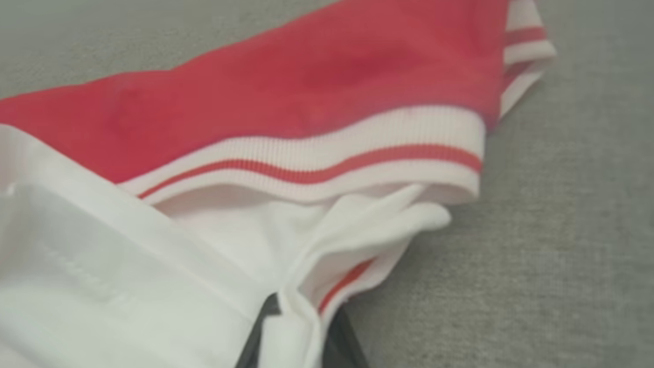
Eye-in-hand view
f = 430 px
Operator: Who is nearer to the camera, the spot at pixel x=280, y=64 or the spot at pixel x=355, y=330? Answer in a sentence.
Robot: When the spot at pixel x=280, y=64 and the spot at pixel x=355, y=330 are compared by distance to the camera, the closer is the spot at pixel x=355, y=330.
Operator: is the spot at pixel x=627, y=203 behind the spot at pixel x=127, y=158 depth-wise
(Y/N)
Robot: N
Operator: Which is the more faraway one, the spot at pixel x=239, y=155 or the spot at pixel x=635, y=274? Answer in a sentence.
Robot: Between the spot at pixel x=239, y=155 and the spot at pixel x=635, y=274, the one lying at greater depth is the spot at pixel x=239, y=155.
